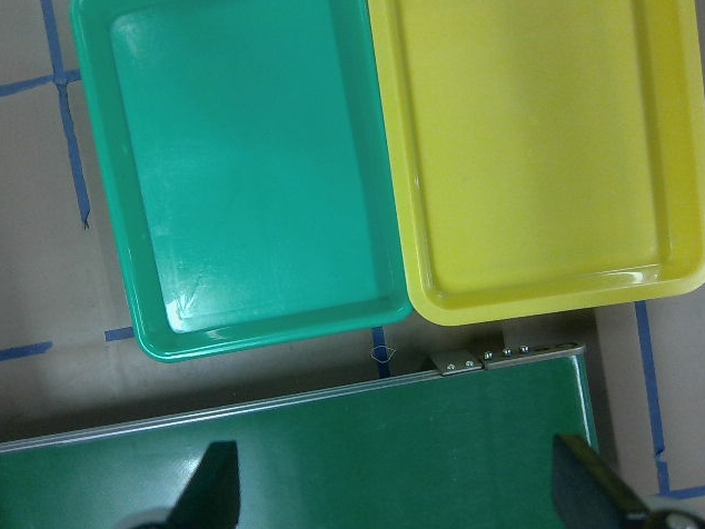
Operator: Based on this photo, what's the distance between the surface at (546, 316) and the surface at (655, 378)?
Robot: 0.115m.
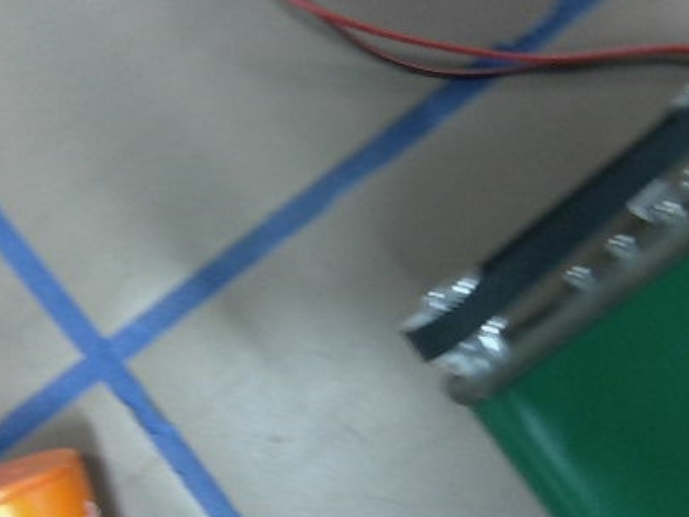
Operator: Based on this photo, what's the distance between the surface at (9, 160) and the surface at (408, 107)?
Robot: 0.138m.
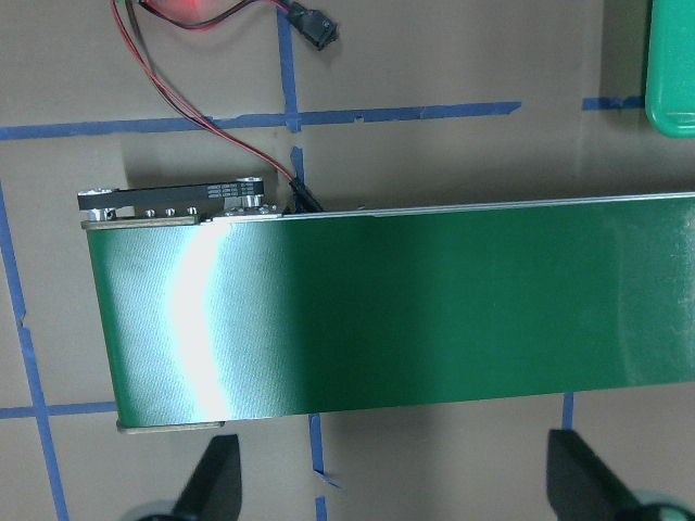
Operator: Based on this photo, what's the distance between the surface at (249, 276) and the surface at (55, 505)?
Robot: 0.319m.
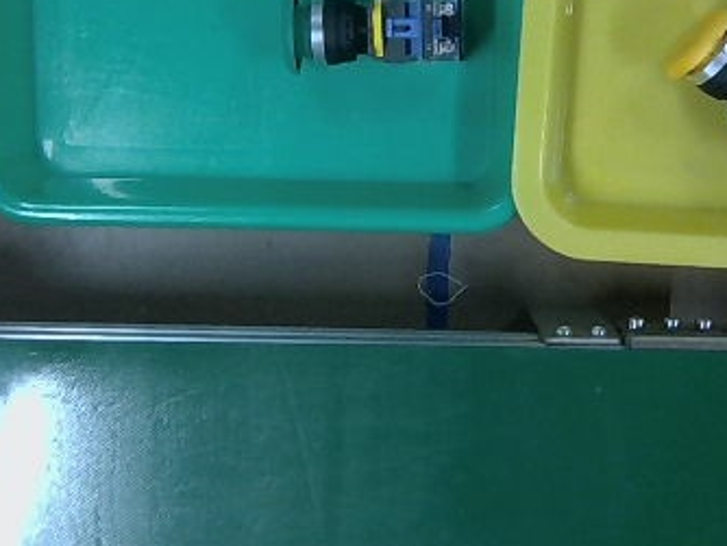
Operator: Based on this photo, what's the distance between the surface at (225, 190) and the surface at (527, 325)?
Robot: 0.151m.
